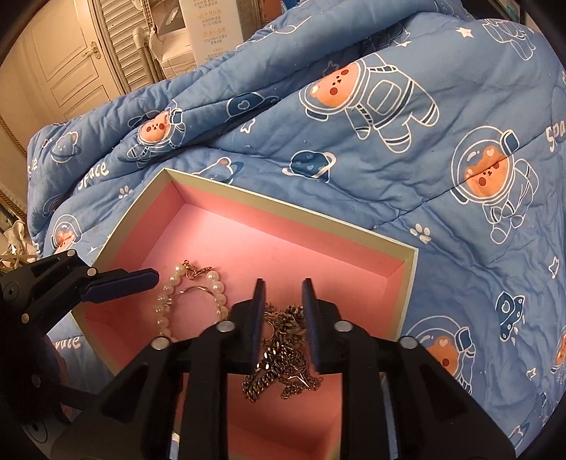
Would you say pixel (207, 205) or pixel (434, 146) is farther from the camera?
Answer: pixel (207, 205)
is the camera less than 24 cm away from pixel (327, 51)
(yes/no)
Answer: yes
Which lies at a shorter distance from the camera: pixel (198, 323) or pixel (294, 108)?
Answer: pixel (198, 323)
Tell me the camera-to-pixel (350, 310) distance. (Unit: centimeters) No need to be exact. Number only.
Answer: 14
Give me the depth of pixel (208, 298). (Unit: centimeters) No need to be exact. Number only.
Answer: 15
